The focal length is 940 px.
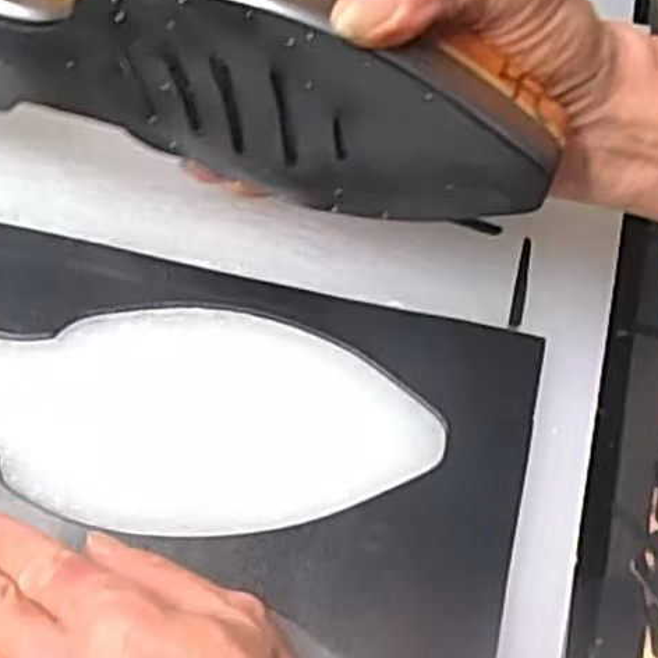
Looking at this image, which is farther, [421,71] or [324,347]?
[324,347]

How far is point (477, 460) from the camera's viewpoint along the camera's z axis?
357 mm

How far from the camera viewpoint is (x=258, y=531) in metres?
0.338

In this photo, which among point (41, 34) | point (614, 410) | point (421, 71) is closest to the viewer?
point (421, 71)

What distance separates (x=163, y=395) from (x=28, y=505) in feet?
0.225

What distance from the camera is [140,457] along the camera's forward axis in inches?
13.81

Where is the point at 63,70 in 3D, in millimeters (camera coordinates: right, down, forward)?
(-96, -93, 344)

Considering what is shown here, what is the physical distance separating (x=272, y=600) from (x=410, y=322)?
0.423 ft

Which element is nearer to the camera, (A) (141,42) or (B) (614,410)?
(A) (141,42)

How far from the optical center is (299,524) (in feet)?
1.116

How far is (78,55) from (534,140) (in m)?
0.159

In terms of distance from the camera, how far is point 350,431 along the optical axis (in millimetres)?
362

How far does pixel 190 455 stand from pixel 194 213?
11.2cm

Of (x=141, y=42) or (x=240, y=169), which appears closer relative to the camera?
(x=141, y=42)

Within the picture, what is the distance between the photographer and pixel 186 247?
39.9cm

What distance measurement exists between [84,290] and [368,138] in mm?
135

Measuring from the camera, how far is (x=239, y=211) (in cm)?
41.3

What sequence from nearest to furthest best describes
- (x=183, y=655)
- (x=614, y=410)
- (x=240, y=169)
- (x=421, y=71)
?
1. (x=183, y=655)
2. (x=421, y=71)
3. (x=240, y=169)
4. (x=614, y=410)

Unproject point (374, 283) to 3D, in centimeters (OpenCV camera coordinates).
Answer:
(1.8, -1.8, 39.8)

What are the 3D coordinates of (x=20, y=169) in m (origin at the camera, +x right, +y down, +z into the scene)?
(-0.138, -0.071, 0.417)

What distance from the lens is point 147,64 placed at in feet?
1.092

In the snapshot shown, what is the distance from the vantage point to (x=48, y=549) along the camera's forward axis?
300 millimetres

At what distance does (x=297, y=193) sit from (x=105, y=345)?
0.097 m
